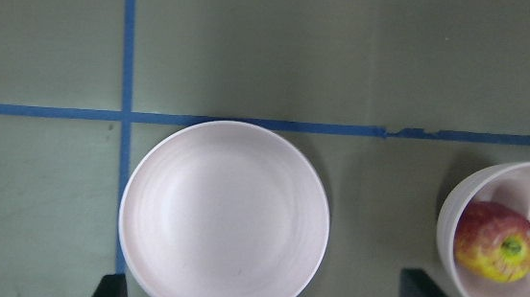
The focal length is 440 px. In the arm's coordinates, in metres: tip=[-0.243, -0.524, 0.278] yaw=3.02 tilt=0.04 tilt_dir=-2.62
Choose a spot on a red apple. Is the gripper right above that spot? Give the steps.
Red apple: at (493, 234)
Spot straight below the gripper: (229, 157)
Error right in the image ≈ 0.230 m
Error up in the image ≈ -0.063 m
Image right, in the arm's axes = (cos(yaw), sin(yaw)) = (cos(3.02), sin(3.02)) = (-0.993, 0.121)
Image up, in the arm's axes = (-sin(yaw), cos(yaw)) = (-0.121, -0.993)
Move = error right × image right + error up × image up = 0.230 × (-0.993, 0.121) + (-0.063) × (-0.121, -0.993) = (-0.221, 0.090) m
New position = tip + move = (-0.243, -0.524) + (-0.221, 0.090) = (-0.464, -0.434) m
Distance to move = √((-0.221)² + 0.090²) = 0.239 m
Lined up (within 0.02 m)? 0.239 ≥ 0.02, so no
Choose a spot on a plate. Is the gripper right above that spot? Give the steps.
Plate: at (224, 217)
Spot straight below the gripper: (229, 157)
Error right in the image ≈ -0.006 m
Error up in the image ≈ -0.061 m
Image right, in the arm's axes = (cos(yaw), sin(yaw)) = (cos(3.02), sin(3.02)) = (-0.993, 0.121)
Image up, in the arm's axes = (-sin(yaw), cos(yaw)) = (-0.121, -0.993)
Move = error right × image right + error up × image up = -0.006 × (-0.993, 0.121) + (-0.061) × (-0.121, -0.993) = (0.013, 0.060) m
New position = tip + move = (-0.243, -0.524) + (0.013, 0.060) = (-0.230, -0.464) m
Distance to move = √(0.013² + 0.060²) = 0.061 m
Lined up (within 0.02 m)? 0.061 ≥ 0.02, so no
